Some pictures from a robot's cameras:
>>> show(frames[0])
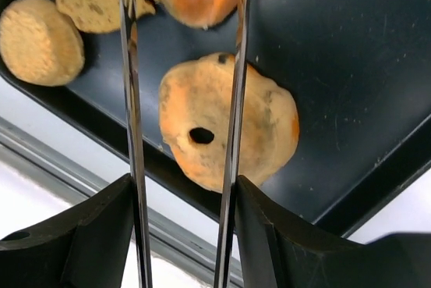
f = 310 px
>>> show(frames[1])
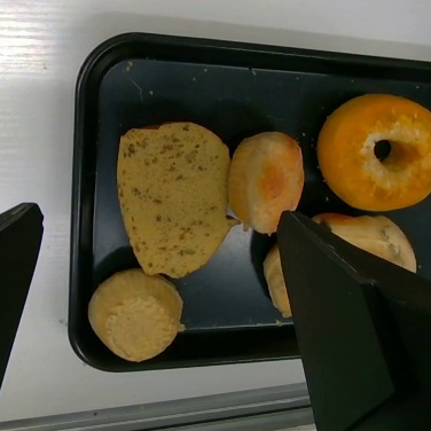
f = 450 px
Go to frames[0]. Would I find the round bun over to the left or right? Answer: left
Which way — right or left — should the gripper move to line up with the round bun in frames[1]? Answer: right
